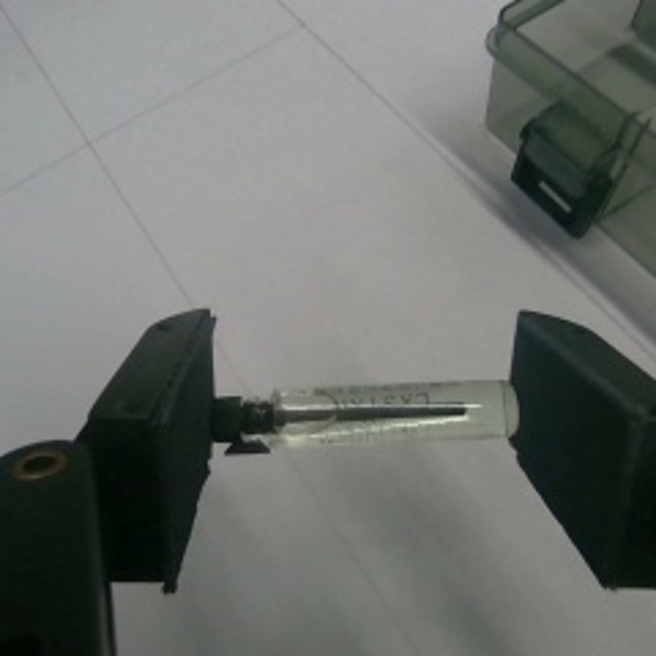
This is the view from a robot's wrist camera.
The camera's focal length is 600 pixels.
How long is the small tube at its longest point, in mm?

35 millimetres.

